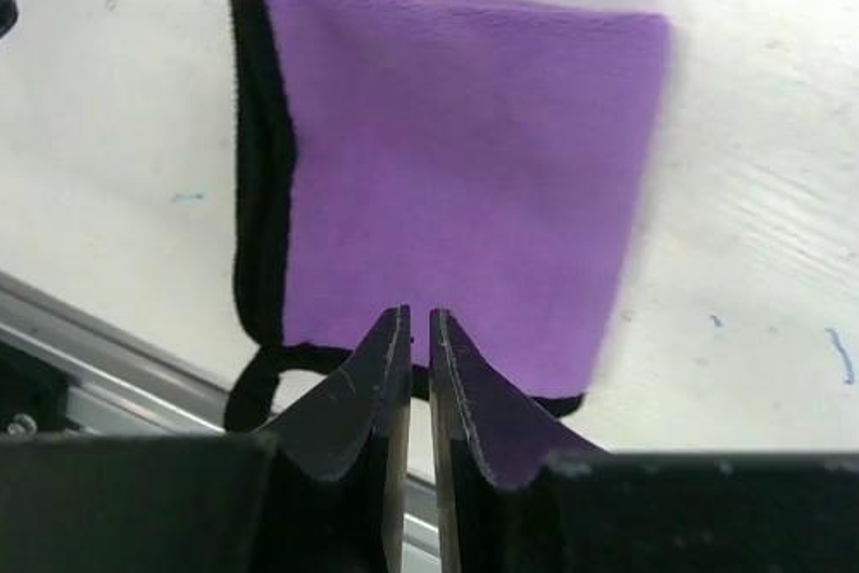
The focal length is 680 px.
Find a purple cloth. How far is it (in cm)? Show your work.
Position in the image: (473, 128)
Edge pixels: (295, 172), (634, 209)
Size in pixels = sqrt((634 - 295)^2 + (209 - 172)^2) = 341 px
True size ≈ 12.3 cm
Depth = focal length * true size / size in pixels = 680 * 12.3 / 341 = 24.5 cm
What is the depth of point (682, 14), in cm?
21.2
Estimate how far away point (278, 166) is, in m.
0.251
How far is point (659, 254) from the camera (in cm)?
24.3
